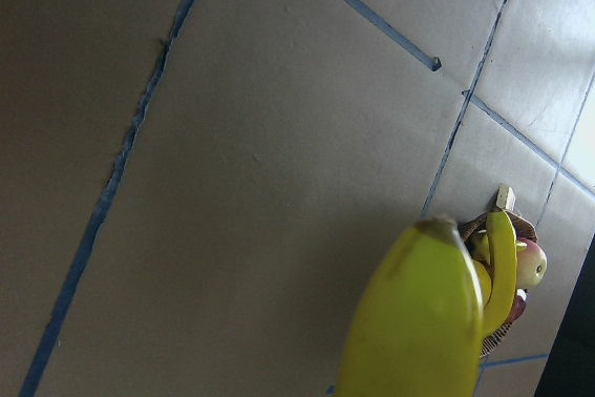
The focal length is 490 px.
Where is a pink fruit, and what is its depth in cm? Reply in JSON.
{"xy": [532, 263], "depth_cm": 71.7}
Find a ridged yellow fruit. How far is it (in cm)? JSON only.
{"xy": [500, 229], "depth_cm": 62.3}
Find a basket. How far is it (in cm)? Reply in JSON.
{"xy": [523, 228], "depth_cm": 76.6}
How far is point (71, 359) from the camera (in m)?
0.34
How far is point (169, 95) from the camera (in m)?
0.34
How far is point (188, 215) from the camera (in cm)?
38.0
